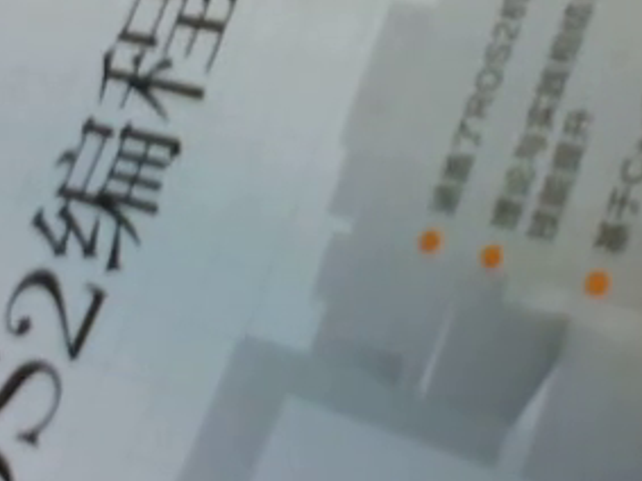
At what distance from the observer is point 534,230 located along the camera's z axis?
0.496 ft

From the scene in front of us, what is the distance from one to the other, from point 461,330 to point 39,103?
0.073 m

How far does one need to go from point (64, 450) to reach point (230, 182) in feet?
0.127

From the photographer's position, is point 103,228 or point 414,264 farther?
point 103,228

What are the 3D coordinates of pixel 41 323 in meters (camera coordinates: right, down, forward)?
(-0.036, 0.011, 0.180)

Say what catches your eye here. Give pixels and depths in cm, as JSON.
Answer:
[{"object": "cover", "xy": [271, 191], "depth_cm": 16.9}]

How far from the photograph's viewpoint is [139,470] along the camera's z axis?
166mm

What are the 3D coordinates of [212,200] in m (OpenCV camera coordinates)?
(-0.014, -0.005, 0.173)

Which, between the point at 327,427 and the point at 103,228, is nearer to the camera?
the point at 327,427

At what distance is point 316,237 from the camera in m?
0.164

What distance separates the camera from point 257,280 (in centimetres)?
16.6

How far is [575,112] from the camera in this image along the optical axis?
0.501 feet

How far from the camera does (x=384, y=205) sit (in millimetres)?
161

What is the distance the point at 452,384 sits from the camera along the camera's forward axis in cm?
15.1

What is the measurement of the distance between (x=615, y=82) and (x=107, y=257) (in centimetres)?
6.9

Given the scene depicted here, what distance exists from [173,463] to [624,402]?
0.180 ft

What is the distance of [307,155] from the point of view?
168 millimetres
